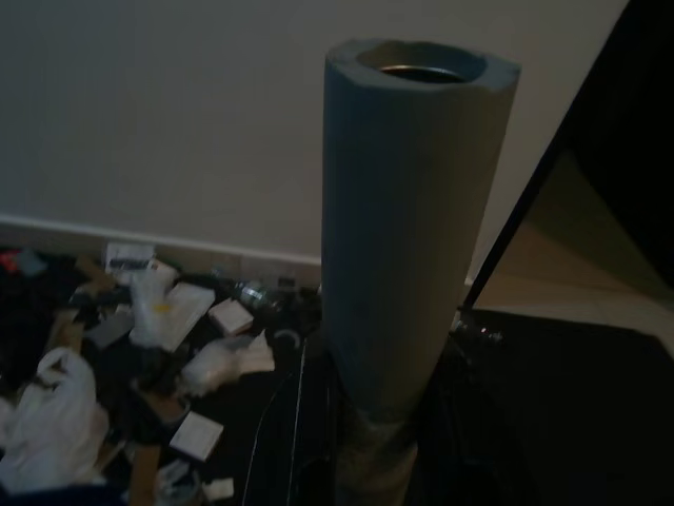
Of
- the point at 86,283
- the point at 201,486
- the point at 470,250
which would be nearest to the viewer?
the point at 470,250

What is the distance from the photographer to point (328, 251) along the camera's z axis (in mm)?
66

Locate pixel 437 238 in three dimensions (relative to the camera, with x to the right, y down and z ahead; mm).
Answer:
(15, -2, 61)

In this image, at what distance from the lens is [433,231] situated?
0.198ft

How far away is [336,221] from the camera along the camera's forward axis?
6.2 centimetres

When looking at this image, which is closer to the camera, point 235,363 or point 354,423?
point 354,423

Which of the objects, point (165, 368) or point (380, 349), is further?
point (165, 368)

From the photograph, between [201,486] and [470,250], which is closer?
[470,250]

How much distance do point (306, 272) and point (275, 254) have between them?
0.266 feet

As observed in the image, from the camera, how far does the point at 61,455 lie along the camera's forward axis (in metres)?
0.62

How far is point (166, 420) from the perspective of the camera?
0.71m

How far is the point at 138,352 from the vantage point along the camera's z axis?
31.64 inches

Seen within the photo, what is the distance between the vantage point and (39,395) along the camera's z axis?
65.6 cm

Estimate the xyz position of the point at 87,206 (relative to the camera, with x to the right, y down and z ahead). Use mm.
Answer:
(-506, -90, 873)

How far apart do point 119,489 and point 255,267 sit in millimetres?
472

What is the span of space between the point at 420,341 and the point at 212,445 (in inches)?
28.25

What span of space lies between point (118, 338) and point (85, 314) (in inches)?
3.83

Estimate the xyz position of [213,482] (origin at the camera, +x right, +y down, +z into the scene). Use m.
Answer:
(-0.185, 0.352, 0.647)

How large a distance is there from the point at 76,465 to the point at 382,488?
0.71 meters

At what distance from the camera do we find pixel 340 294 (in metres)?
0.07

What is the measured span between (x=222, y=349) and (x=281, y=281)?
22.0cm

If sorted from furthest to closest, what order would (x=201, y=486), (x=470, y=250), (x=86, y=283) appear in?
(x=86, y=283) > (x=201, y=486) > (x=470, y=250)

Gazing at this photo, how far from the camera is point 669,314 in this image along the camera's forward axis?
108.1 centimetres
